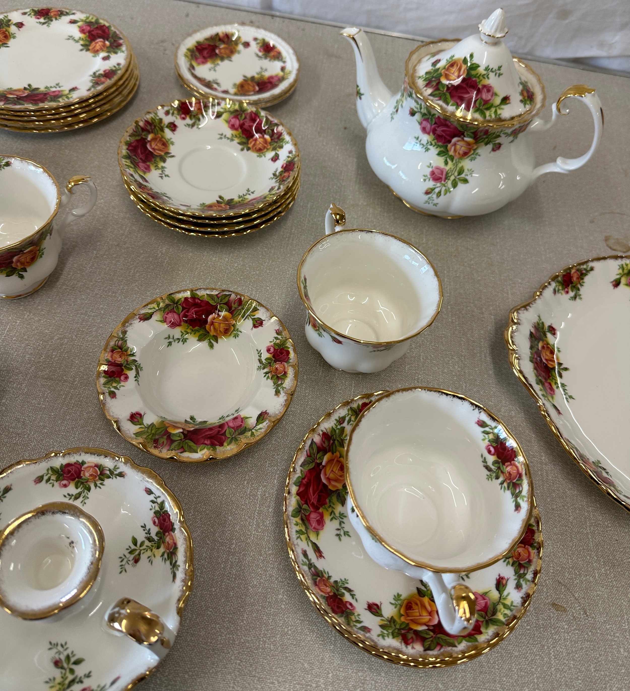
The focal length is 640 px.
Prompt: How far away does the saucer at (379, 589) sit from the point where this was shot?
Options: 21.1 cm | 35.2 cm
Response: 35.2 cm

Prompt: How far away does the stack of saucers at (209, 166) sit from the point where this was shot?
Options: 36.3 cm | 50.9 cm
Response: 50.9 cm

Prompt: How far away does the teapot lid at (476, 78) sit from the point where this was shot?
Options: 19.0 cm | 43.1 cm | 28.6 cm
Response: 43.1 cm

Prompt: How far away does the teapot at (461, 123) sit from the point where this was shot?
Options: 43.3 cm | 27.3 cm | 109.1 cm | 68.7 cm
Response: 43.3 cm

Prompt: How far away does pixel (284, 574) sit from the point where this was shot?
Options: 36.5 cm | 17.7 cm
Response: 36.5 cm

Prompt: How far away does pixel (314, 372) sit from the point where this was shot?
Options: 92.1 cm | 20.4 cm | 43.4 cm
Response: 43.4 cm

